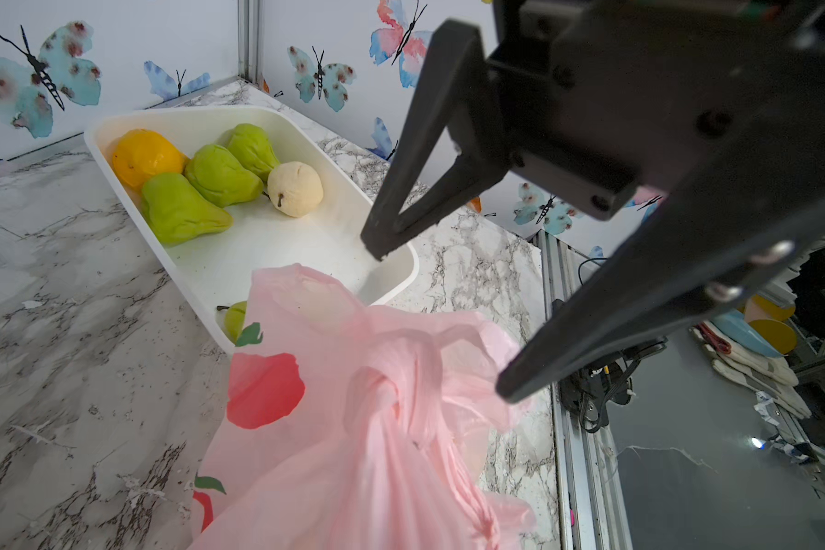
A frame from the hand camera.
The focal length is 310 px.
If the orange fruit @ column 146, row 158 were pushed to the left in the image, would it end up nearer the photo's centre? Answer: no
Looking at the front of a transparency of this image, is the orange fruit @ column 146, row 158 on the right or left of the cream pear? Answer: left
